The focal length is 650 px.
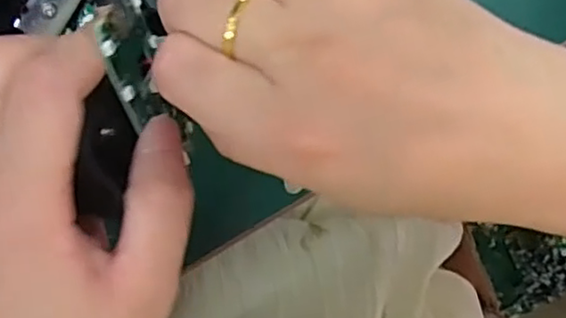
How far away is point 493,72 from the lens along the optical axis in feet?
0.561

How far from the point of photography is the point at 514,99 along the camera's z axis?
0.172 metres

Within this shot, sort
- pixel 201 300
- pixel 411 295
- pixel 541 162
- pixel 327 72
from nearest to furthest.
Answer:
pixel 327 72
pixel 541 162
pixel 201 300
pixel 411 295

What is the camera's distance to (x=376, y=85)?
0.156 metres

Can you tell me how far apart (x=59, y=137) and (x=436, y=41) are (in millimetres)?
99

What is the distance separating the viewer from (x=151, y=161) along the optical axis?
0.188 m

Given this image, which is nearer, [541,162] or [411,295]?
[541,162]

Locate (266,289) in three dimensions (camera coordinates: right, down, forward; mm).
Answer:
(-9, 67, 338)

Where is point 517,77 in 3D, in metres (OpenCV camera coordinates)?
(0.060, -0.021, 0.173)

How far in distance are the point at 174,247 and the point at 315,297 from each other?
0.163 m

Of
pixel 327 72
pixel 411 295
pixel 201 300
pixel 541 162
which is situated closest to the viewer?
pixel 327 72

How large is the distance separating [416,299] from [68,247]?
0.798 ft

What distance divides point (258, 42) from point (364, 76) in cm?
2.7

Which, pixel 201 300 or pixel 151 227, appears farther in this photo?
pixel 201 300

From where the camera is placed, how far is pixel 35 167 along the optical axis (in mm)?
163

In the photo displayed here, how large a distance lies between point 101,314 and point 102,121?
0.060 metres

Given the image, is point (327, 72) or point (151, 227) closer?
point (327, 72)

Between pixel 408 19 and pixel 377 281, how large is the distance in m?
0.227

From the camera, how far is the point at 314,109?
0.154 m

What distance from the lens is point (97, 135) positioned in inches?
7.85

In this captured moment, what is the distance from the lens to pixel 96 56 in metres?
0.177

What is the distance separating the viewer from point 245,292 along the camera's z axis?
33.7 centimetres

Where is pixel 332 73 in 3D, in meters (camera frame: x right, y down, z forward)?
(0.011, -0.020, 0.153)
